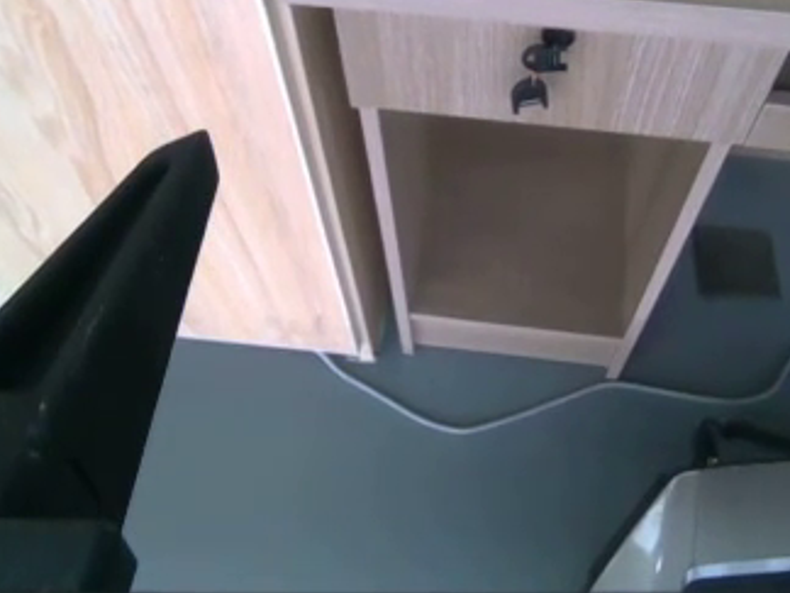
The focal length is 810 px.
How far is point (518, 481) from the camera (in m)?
1.001
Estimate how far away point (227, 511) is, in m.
0.986
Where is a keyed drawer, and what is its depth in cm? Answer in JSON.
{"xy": [647, 86], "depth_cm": 54.5}
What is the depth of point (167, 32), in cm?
53.6
